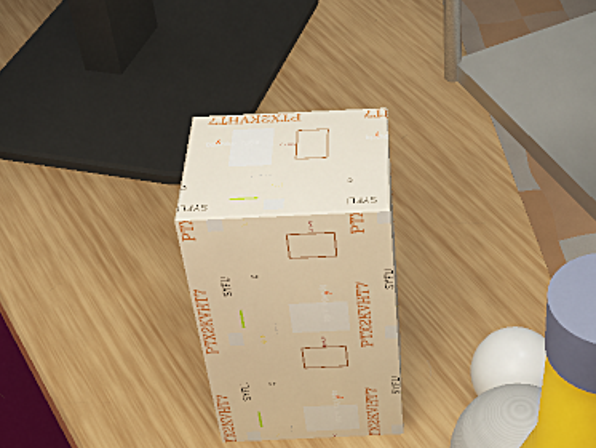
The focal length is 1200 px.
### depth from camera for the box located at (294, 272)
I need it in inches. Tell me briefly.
Estimated at 18.5 in.

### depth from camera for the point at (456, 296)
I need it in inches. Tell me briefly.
Estimated at 23.4 in.

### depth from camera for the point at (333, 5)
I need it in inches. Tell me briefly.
Estimated at 31.7 in.

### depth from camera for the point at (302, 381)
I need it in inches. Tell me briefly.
Estimated at 20.2 in.

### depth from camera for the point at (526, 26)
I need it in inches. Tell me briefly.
Estimated at 30.2 in.

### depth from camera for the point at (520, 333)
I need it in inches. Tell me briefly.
Estimated at 20.5 in.

